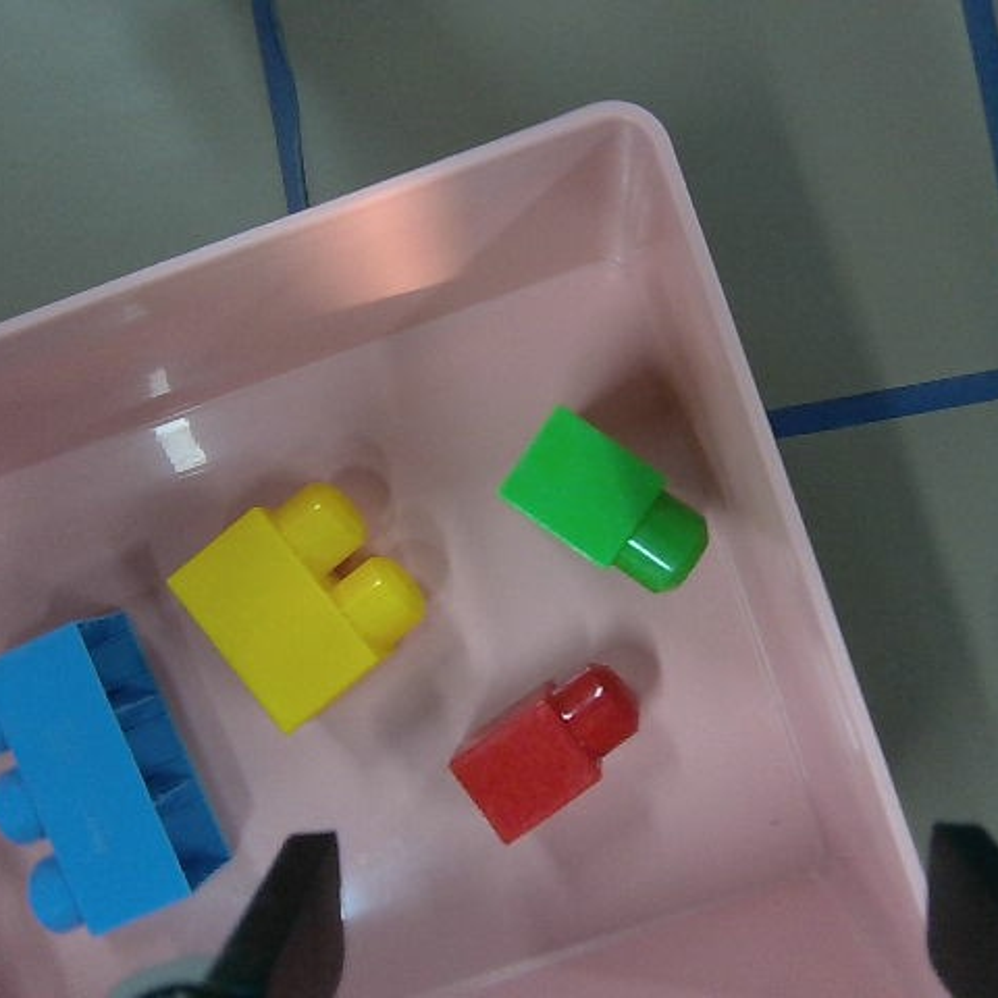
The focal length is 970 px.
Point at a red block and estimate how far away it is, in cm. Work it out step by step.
Location: (533, 759)
Edge pixels: (475, 800), (629, 690)
Apparent span = sqrt((629 - 475)^2 + (800 - 690)^2) = 189 px
Actual span ≈ 5.9 cm
Distance from the camera = focal length * actual span / apparent span = 970 * 5.9 / 189 = 30.3 cm
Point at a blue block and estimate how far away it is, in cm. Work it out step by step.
Location: (102, 784)
Edge pixels: (28, 644), (147, 914)
Apparent span = sqrt((147 - 28)^2 + (914 - 644)^2) = 295 px
Actual span ≈ 9.3 cm
Distance from the camera = focal length * actual span / apparent span = 970 * 9.3 / 295 = 30.6 cm
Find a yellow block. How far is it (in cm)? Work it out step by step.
Location: (300, 633)
Edge pixels: (237, 519), (363, 674)
Apparent span = sqrt((363 - 237)^2 + (674 - 519)^2) = 200 px
Actual span ≈ 6.3 cm
Distance from the camera = focal length * actual span / apparent span = 970 * 6.3 / 200 = 30.6 cm
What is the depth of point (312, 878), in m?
0.129
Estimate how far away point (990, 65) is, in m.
0.325
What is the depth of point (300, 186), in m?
0.339
